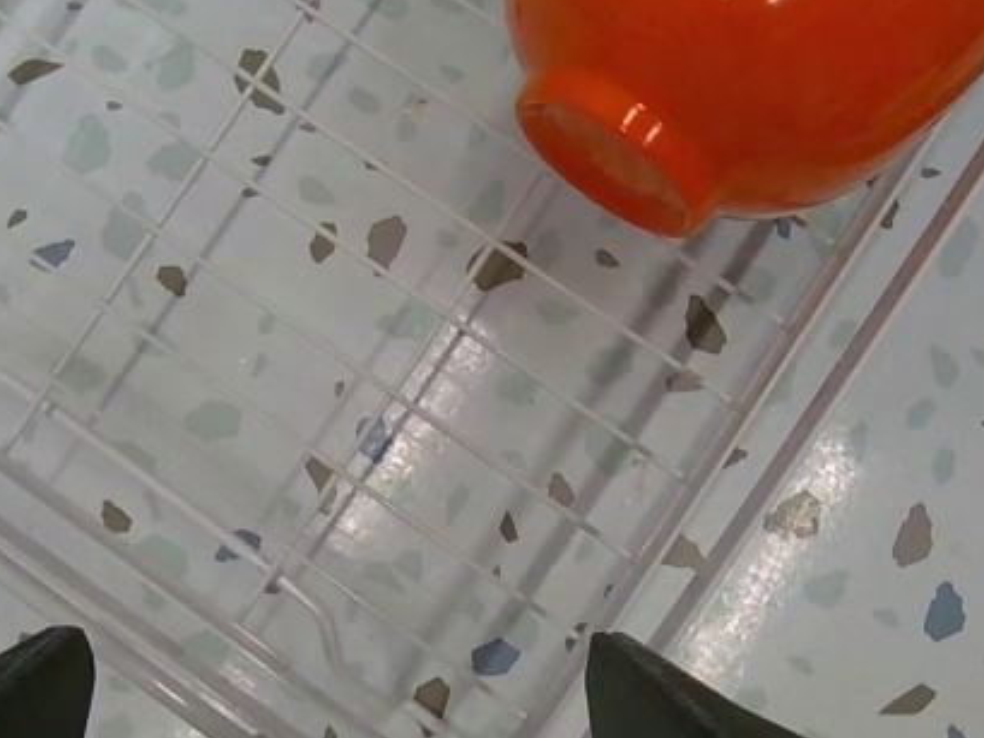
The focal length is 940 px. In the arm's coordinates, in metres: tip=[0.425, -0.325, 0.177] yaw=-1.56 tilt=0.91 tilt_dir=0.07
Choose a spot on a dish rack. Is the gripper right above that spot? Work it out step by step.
Dish rack: at (162, 253)
Going straight down, the gripper lands at: (395, 602)
Error right in the image: about -0.079 m
Error up in the image: about 0.118 m
Image right, in the arm's axes = (cos(yaw), sin(yaw)) = (cos(-1.56), sin(-1.56)) = (0.011, -1.000)
Image up, in the arm's axes = (-sin(yaw), cos(yaw)) = (1.000, 0.011)
Move = error right * image right + error up * image up = -0.079 * (0.011, -1.000) + 0.118 * (1.000, 0.011) = (0.117, 0.080) m
Goal = tip + move = (0.425, -0.325) + (0.117, 0.080) = (0.542, -0.245) m
Distance to move = sqrt(0.117^2 + 0.080^2) = 0.142 m
Lined up (within 0.02 m)? 0.142 >= 0.02, so no
